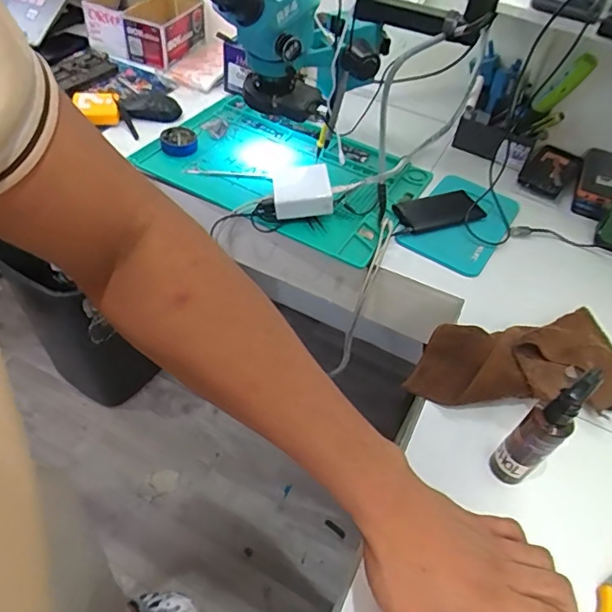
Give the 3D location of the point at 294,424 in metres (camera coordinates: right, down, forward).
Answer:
(-0.007, 0.075, 0.325)

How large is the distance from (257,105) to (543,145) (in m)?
0.50

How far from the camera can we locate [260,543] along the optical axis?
120.0cm

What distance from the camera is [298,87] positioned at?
2.537 ft

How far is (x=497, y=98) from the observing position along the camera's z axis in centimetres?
85.8

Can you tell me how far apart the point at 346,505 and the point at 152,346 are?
0.16 metres

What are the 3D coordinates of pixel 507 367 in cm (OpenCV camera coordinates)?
(22.7, 6.9, 57.7)

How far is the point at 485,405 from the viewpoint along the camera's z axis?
58.2 centimetres

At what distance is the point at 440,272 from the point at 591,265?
24.2 centimetres

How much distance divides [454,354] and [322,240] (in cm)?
26.1

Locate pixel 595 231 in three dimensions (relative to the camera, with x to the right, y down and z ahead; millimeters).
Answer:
(448, -115, 793)

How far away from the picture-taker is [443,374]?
59.1cm

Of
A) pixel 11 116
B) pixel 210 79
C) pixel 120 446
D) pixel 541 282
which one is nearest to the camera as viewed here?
pixel 11 116

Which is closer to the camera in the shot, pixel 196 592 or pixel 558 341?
pixel 558 341

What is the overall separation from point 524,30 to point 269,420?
66.8cm

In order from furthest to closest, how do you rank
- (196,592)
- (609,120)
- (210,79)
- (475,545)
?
(196,592) → (210,79) → (609,120) → (475,545)

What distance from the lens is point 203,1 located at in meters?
1.01

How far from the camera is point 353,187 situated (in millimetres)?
767

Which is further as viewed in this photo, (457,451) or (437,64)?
(437,64)

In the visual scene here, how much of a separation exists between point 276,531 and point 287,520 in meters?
0.04

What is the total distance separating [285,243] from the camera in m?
0.79

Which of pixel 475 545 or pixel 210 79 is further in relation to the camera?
pixel 210 79

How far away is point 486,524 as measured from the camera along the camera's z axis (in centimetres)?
36.9
